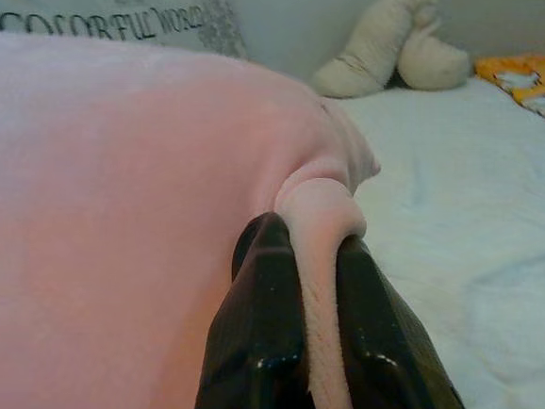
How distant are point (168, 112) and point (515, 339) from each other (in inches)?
14.06

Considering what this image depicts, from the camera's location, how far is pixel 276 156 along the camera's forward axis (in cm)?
11.4

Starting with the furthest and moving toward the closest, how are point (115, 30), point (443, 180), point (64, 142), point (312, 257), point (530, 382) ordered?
1. point (115, 30)
2. point (443, 180)
3. point (530, 382)
4. point (64, 142)
5. point (312, 257)

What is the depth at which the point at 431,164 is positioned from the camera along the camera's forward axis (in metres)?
0.671

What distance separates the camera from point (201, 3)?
115.7 cm

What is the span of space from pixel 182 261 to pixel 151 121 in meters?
0.047

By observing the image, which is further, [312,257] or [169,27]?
[169,27]

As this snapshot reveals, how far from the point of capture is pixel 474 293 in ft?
1.258

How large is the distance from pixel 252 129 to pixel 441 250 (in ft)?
1.292

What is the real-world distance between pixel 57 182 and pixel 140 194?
2.3 centimetres

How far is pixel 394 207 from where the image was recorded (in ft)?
1.796

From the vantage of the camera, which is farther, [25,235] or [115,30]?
[115,30]

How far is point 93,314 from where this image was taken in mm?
86

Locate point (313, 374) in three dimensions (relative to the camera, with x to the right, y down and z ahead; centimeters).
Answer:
(0.6, 2.6, 5.8)

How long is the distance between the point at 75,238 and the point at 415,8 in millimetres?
1285

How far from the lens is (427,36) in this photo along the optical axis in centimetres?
115.6

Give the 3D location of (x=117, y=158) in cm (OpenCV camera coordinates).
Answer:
(-4.5, -1.3, 11.0)

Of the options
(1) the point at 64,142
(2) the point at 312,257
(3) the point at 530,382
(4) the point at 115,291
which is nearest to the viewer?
(2) the point at 312,257

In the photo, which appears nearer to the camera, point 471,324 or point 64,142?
point 64,142

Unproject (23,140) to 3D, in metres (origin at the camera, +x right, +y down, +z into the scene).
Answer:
(-0.073, -0.019, 0.111)

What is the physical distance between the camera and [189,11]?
3.572 ft

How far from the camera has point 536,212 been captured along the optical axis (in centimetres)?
50.1
